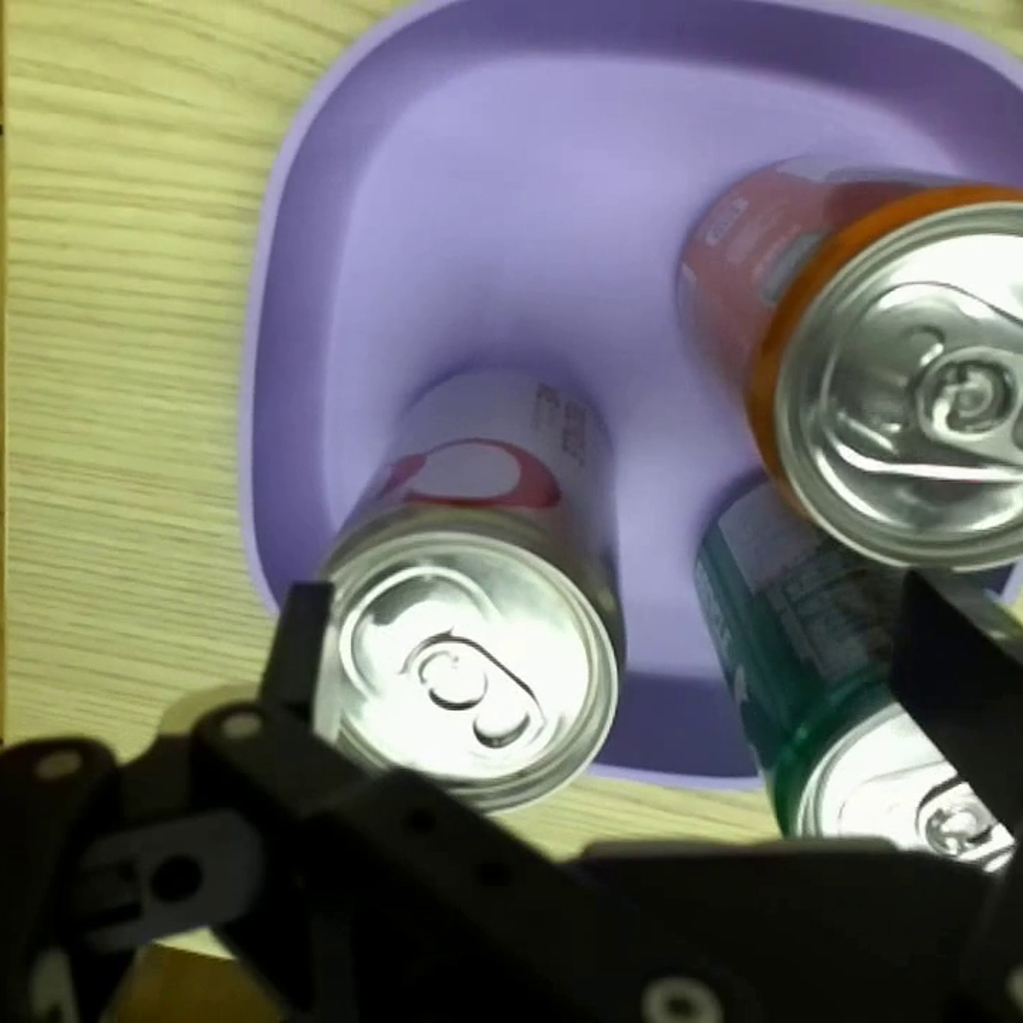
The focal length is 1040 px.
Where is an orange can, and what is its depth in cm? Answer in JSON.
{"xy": [928, 321], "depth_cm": 14.5}
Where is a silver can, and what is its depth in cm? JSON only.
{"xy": [530, 648], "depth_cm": 16.0}
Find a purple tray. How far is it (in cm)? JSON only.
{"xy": [523, 132], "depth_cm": 24.0}
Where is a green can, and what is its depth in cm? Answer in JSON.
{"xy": [802, 601], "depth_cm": 19.9}
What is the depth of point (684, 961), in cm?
7.1
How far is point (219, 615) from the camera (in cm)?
30.1
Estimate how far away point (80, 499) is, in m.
0.292
